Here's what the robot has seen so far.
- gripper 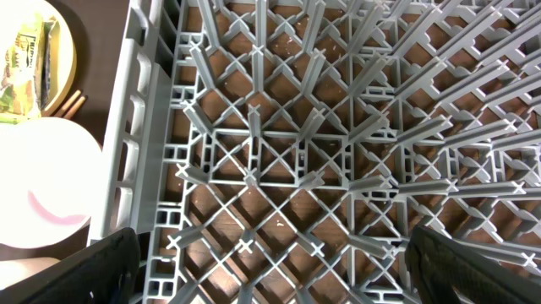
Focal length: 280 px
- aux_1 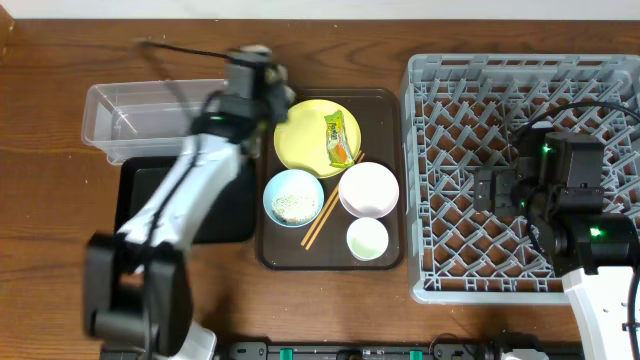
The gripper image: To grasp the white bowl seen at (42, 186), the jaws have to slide left.
